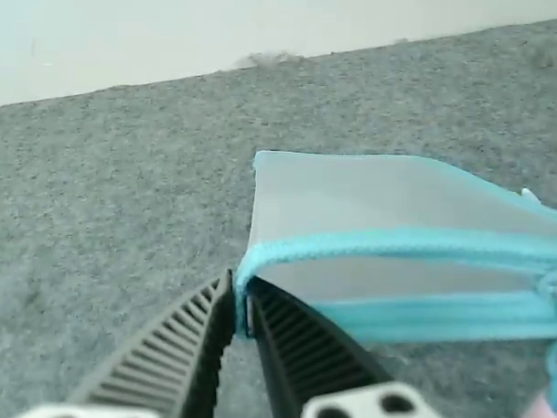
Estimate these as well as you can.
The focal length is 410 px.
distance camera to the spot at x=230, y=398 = 20.6 centimetres
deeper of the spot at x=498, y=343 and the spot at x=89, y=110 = the spot at x=89, y=110
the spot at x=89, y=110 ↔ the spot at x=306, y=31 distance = 22.3 centimetres
